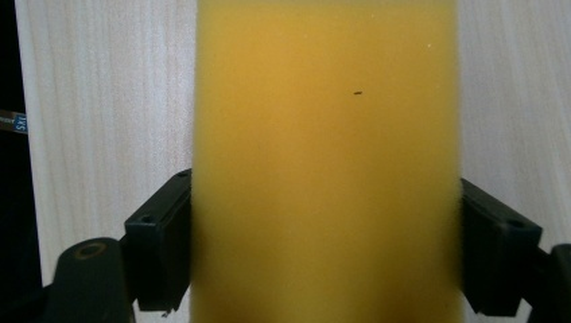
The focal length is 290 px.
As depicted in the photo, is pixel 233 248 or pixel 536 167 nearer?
pixel 233 248

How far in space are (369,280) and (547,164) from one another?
94mm

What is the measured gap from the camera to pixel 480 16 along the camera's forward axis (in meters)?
0.112

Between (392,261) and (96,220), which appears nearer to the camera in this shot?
(392,261)

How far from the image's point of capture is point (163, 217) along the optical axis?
65mm

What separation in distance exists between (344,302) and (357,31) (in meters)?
0.062

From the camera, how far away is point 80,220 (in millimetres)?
108

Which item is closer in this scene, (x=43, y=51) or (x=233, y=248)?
(x=233, y=248)

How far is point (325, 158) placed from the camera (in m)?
0.065

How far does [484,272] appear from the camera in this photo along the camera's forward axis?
0.066m

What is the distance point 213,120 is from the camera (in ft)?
0.229

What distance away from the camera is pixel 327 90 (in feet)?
0.217

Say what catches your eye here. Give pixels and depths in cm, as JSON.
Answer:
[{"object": "sponge", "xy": [326, 135], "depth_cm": 6.6}]

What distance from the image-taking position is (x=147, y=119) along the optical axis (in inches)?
4.35

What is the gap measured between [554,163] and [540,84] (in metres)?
0.031

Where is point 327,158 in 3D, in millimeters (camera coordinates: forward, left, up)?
(65, -10, 1)

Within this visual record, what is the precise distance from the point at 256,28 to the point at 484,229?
0.069m

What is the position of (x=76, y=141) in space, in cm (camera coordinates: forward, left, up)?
(11.0, 7.9, 0.7)
